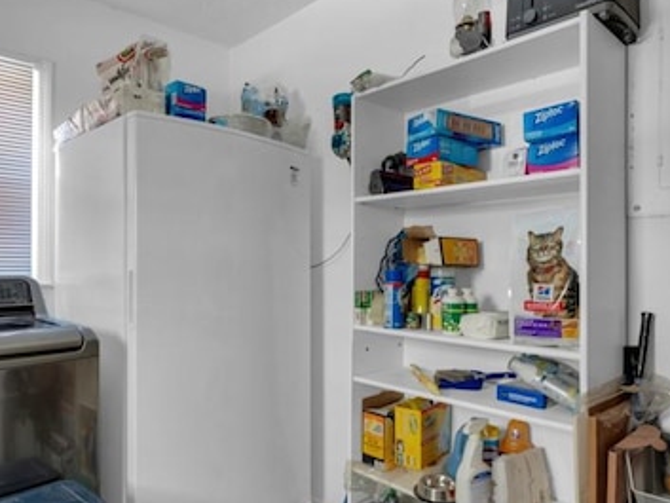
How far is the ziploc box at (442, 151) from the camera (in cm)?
173.3
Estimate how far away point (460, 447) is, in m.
1.76
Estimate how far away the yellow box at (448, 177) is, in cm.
172.2
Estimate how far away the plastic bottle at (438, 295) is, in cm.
178.4
